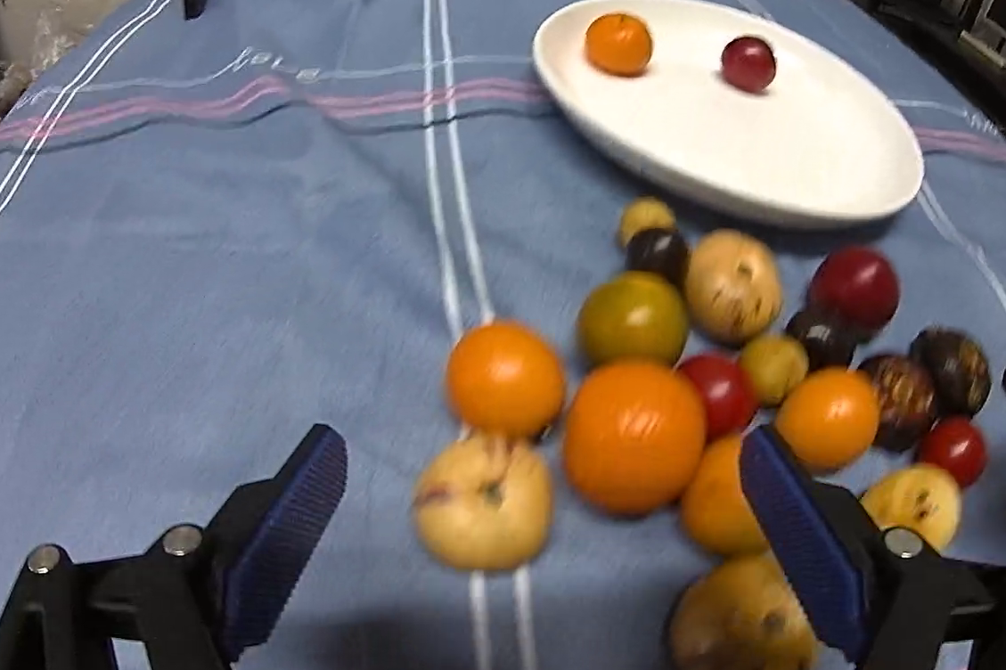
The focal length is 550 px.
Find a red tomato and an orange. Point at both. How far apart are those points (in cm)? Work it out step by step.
Red tomato: pixel (953, 443), depth ≈ 16.1 cm
Orange: pixel (632, 451), depth ≈ 14.3 cm
Offset in the image plane ≈ 13.7 cm
Depth offset = 16.1 − 14.3 = 1.8 cm
Straight-line distance = √(offset in the image plane² + depth offset²) = √(13.7² + 1.8²) = 13.8 cm
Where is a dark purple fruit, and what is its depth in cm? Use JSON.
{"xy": [904, 387], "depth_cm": 17.8}
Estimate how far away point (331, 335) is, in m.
0.20
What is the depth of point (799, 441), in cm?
16.6
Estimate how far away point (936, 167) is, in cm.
32.4
